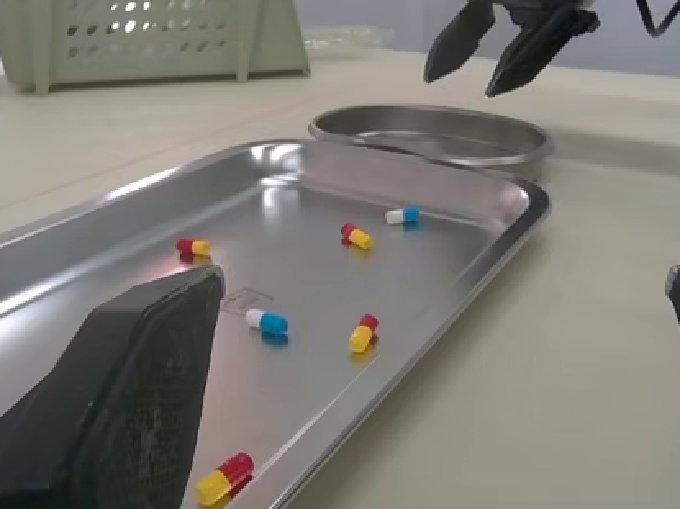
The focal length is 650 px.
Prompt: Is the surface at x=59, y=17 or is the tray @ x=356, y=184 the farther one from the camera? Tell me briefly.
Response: Probably the surface at x=59, y=17.

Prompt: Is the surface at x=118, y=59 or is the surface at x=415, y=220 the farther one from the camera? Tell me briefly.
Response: Probably the surface at x=118, y=59.

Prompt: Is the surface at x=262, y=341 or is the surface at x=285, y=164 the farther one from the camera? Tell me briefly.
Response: Probably the surface at x=285, y=164.

